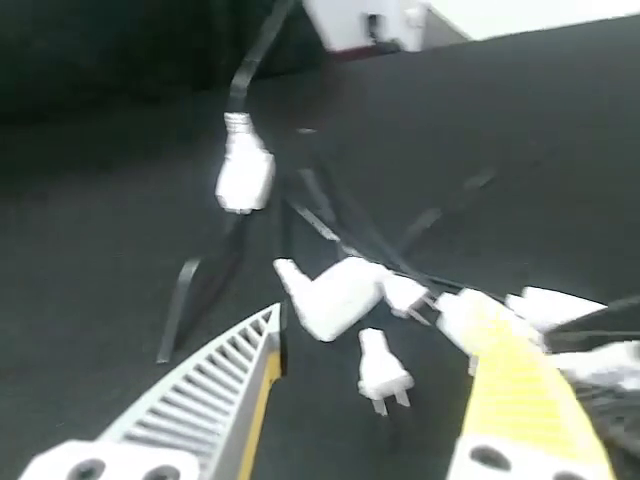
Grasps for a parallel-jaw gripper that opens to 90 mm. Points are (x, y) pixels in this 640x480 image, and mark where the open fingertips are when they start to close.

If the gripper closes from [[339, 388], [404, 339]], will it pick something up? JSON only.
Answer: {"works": true}

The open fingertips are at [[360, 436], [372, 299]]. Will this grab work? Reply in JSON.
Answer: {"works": false, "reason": "blocked"}

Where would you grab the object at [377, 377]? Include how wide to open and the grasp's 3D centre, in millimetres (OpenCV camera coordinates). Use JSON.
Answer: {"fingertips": [[336, 383], [409, 348]], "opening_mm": 46, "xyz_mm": [36, 72, 252]}

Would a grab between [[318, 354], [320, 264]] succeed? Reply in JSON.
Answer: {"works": true}

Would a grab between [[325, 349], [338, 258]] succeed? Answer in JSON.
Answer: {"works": true}

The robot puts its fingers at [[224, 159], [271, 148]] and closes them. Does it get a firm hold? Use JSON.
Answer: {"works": true}

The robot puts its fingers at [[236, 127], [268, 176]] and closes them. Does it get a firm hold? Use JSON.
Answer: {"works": false, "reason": "slips"}

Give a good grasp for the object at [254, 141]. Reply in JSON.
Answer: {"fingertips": [[224, 161], [273, 163]]}

